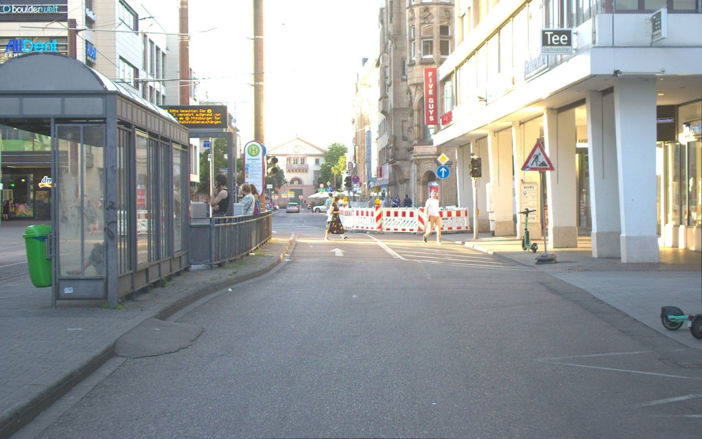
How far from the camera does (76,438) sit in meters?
7.84

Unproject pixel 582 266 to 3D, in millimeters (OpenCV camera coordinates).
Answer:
(5253, 1149, 28152)

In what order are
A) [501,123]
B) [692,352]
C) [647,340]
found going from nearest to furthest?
[692,352]
[647,340]
[501,123]

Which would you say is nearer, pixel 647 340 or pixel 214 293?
pixel 647 340

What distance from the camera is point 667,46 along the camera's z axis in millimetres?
27570

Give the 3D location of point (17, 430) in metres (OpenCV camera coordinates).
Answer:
(-2.06, 1.33, 7.80)

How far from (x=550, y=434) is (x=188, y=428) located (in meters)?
2.38

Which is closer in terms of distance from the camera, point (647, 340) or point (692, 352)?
point (692, 352)

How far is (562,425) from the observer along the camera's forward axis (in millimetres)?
8603

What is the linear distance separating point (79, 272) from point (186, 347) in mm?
3080

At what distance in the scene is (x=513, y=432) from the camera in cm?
829

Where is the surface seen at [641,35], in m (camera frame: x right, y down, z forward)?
(6.49, -3.95, 27.76)

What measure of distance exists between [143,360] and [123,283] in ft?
11.4

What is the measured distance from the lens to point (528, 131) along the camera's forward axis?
143 feet

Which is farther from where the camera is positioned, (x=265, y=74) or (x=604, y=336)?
(x=265, y=74)

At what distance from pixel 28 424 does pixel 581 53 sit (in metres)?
23.7

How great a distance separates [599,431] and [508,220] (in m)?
41.4

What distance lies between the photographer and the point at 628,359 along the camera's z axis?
1244 centimetres

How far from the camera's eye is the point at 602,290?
20.9 m

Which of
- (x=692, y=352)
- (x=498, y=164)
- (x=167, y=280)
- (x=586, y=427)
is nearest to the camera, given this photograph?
(x=586, y=427)

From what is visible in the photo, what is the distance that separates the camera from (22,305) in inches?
601

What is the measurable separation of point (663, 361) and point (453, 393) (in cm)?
336

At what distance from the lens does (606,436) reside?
8302 millimetres
